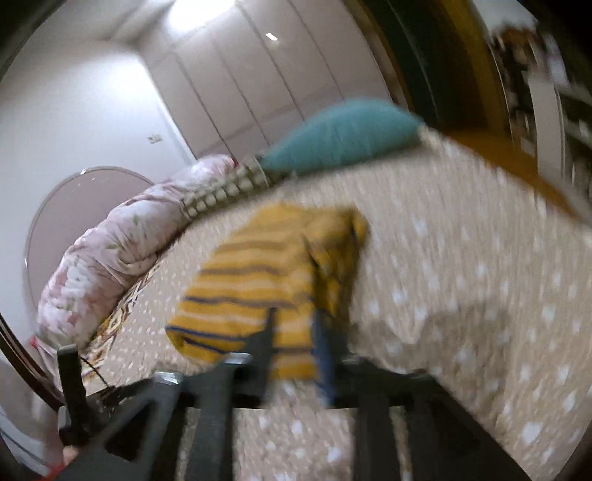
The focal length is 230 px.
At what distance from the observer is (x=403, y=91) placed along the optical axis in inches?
75.21

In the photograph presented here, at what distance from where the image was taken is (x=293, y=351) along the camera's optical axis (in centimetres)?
16.7

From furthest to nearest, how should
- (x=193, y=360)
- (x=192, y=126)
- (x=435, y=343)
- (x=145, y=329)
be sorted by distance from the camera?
(x=192, y=126) → (x=145, y=329) → (x=193, y=360) → (x=435, y=343)

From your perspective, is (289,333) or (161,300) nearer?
(289,333)

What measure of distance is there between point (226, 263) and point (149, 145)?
2211 mm

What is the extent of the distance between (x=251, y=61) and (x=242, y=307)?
229.9 cm

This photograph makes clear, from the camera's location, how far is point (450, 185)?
0.952 ft

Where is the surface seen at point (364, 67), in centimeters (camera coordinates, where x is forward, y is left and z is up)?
(143.0, -64.0, 165.5)

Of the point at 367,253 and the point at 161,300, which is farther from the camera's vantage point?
the point at 161,300

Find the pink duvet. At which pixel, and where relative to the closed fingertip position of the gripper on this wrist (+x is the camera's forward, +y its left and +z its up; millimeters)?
[122,248], offset (469, 563, 56)

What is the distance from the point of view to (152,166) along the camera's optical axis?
1.738m

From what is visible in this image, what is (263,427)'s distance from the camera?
154 mm

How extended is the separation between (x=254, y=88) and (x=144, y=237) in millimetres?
1849

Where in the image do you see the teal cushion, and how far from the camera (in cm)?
[344,135], 46.7 cm

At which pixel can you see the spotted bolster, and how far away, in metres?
(226,189), 0.667 metres

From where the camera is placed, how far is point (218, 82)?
169.2 cm

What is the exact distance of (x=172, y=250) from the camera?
666 mm

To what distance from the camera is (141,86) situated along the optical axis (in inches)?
61.55

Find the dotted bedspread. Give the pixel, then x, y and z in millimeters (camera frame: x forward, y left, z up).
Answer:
(463, 259), at (189, -179, -5)

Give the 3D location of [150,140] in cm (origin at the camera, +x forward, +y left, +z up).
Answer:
(171.5, 141.1, 113.4)

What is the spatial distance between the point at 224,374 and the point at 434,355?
0.529 feet
